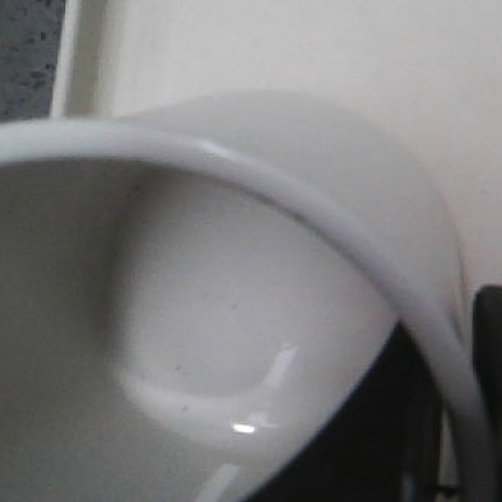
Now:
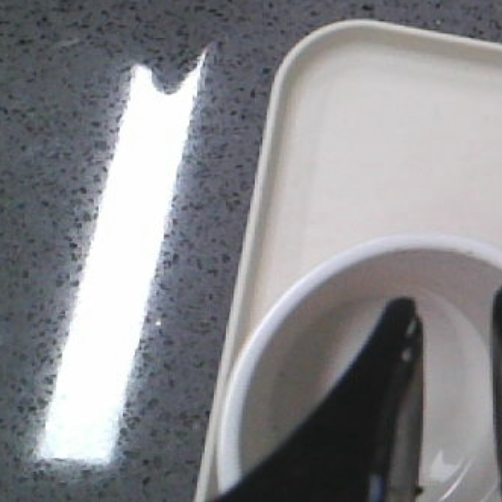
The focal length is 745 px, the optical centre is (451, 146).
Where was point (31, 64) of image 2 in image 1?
out of view
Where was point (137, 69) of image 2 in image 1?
out of view
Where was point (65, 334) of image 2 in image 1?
out of view
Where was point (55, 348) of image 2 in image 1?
out of view
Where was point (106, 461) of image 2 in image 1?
out of view
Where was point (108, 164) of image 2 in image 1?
out of view
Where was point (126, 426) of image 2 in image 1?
out of view
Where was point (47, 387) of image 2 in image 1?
out of view
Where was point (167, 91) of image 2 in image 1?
out of view
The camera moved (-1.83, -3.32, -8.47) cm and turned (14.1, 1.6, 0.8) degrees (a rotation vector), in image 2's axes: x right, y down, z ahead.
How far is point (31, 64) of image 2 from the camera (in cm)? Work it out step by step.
Match in image 1: out of view, so can't triangulate
Estimated depth ≈ 26.8 cm
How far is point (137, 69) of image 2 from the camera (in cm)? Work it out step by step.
Match in image 1: out of view, so can't triangulate
Estimated depth ≈ 27.5 cm
